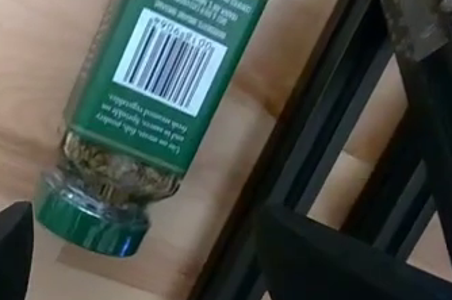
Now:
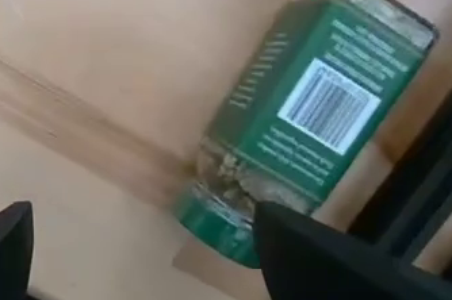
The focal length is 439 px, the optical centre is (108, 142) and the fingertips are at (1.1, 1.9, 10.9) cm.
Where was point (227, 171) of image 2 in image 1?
[72, 152]
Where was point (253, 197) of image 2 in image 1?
[111, 177]
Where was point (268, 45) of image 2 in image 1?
[111, 2]
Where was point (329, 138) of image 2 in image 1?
[177, 98]
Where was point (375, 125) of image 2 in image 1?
[227, 76]
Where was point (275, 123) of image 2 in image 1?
[113, 90]
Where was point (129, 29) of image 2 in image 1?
out of view
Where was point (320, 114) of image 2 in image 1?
[161, 72]
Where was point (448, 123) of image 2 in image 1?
[320, 66]
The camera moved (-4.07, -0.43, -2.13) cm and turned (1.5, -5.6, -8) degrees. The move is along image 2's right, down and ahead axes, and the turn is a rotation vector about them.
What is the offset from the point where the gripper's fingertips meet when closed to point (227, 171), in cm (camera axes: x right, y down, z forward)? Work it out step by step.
Same point in image 1: (72, 152)
Lens distortion: small
Corrected for the turn = (72, 152) rotated by (-1.5, 5.6, 8) degrees = (113, 161)
Disparity in x = 113 - 227 = -114 px
Pixels from centre = 113 - 108 = 5 px
Depth = (focal length * move right - pixels from centre * move ahead) / disparity = (439 * (-4.07) - 5 * (-2.13)) / (-114) = (-1786.73 - (-10.65)) / (-114) = -1776.08 / (-114) = 15.6 cm
Right of the camera = (x - centre x) * depth / focal length = (227 - 108) * 15.6 / 439 = 4.2 cm
Down from the camera = (y - centre y) * depth / focal length = (171 - 142) * 15.6 / 439 = 1.0 cm
Offset = (right, down, depth) - fingertips = (4.2, 1.0, 15.6) - (1.1, 1.9, 10.9) = (3.1, -0.9, 4.7) cm
If I closed now, would that point be between the fingertips? no
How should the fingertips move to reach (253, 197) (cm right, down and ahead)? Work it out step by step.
Same point in image 1: (111, 177)
Lens distortion: small
Corrected for the turn = (111, 177) rotated by (-1.5, 5.6, 8) degrees = (148, 192)
Disparity in x = 148 - 253 = -105 px
Pixels from centre = 148 - 108 = 40 px
Depth = (focal length * move right - pixels from centre * move ahead) / disparity = (439 * (-4.07) - 40 * (-2.13)) / (-105) = (-1786.73 - (-85.2)) / (-105) = -1701.53 / (-105) = 16.2 cm
Right of the camera = (x - centre x) * depth / focal length = (253 - 108) * 16.2 / 439 = 5.4 cm
Down from the camera = (y - centre y) * depth / focal length = (197 - 142) * 16.2 / 439 = 2.0 cm
Offset = (right, down, depth) - fingertips = (5.4, 2.0, 16.2) - (1.1, 1.9, 10.9) = (4.3, 0.1, 5.3) cm
If I closed now, would that point be between the fingertips? no
